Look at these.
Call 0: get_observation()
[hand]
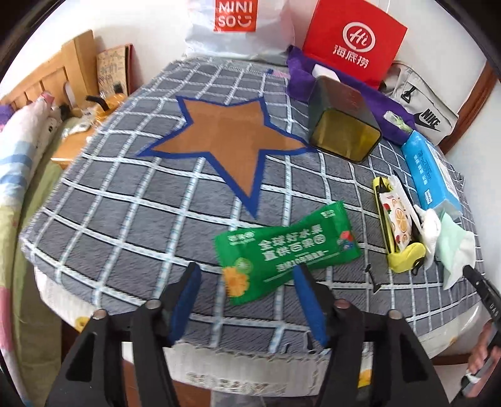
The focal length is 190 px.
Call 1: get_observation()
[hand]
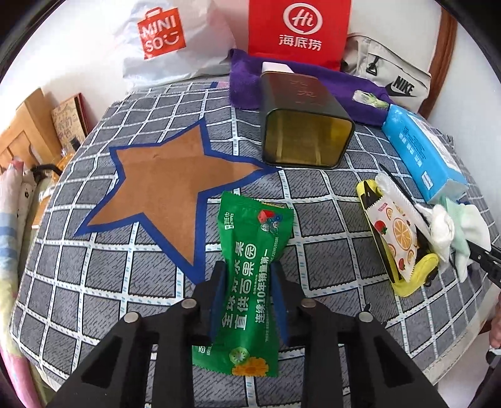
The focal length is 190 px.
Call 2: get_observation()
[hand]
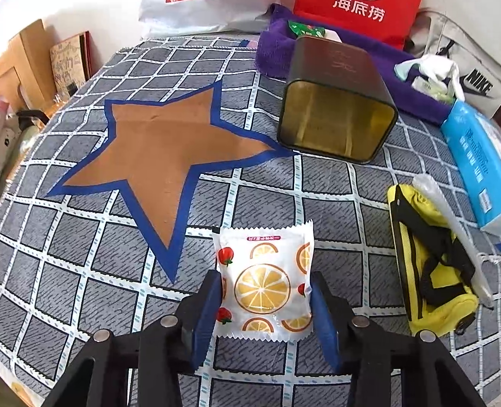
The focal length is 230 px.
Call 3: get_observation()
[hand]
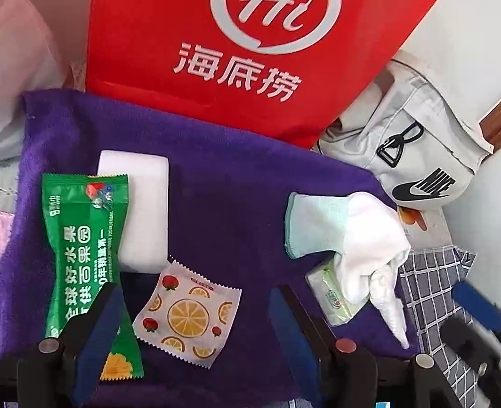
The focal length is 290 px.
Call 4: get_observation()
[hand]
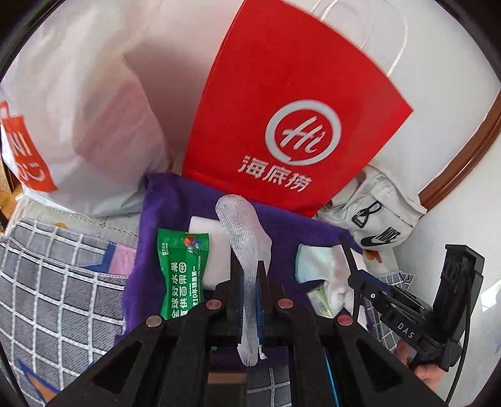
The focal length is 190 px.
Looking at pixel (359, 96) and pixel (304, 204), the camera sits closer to pixel (359, 96).
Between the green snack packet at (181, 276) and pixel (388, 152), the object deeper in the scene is pixel (388, 152).
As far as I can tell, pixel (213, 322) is 0.069 m from the camera.
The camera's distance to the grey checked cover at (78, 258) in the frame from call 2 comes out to 0.119 m.
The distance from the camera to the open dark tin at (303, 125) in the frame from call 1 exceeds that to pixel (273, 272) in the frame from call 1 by 0.030 m.
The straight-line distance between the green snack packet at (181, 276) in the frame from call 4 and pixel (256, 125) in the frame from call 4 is 0.167 m.
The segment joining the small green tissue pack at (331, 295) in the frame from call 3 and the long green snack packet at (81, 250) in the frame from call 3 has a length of 0.189 m.
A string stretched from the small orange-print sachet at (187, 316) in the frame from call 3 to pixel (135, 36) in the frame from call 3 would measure 0.193 m.
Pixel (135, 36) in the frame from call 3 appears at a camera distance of 0.159 m.
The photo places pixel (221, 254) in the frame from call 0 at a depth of 0.140 m.
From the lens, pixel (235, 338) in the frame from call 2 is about 0.105 m away.
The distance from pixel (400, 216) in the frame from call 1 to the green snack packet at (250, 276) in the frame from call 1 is 0.128 m.
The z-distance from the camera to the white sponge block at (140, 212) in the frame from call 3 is 0.172 m.
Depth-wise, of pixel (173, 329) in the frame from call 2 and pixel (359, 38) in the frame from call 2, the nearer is pixel (173, 329) in the frame from call 2.
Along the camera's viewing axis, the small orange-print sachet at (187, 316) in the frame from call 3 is 0.181 m out.
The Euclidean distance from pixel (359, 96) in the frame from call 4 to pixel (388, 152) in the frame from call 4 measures 0.295 m.
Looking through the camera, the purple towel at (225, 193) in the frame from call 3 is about 0.248 m away.
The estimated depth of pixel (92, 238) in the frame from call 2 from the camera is 0.128 m.
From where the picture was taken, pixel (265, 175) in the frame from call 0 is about 0.179 m away.
